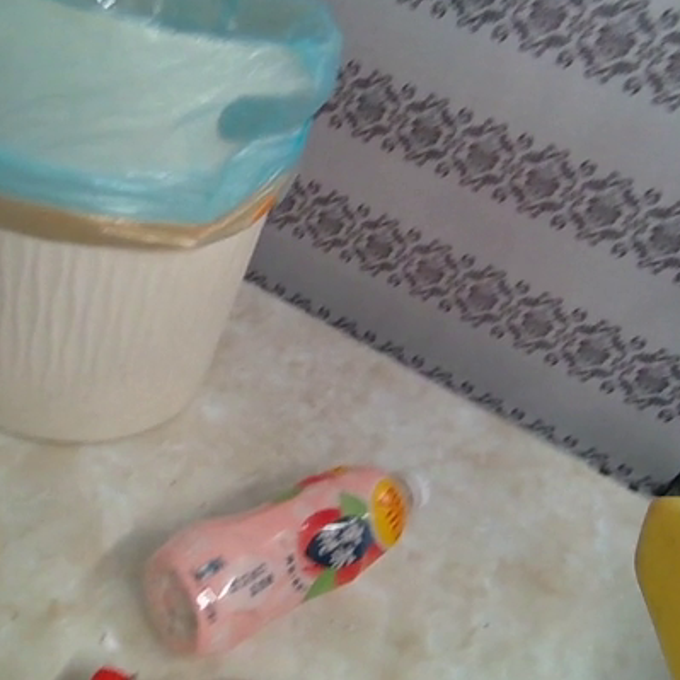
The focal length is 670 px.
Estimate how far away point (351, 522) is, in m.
0.41
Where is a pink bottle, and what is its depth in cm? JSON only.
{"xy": [239, 571], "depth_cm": 35.6}
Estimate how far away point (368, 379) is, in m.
0.64
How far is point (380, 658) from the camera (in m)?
0.41
